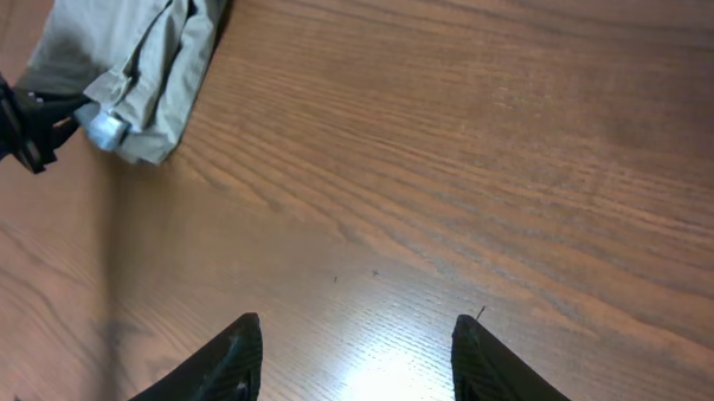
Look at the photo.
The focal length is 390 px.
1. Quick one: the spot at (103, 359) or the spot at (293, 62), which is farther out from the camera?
spot at (103, 359)
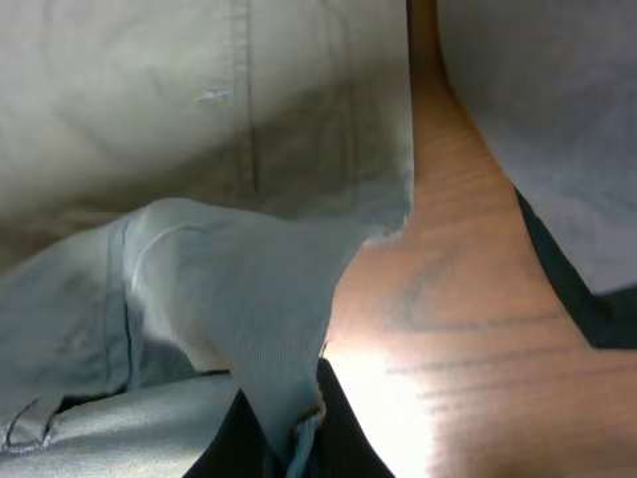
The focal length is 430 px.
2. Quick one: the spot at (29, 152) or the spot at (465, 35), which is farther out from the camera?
spot at (29, 152)
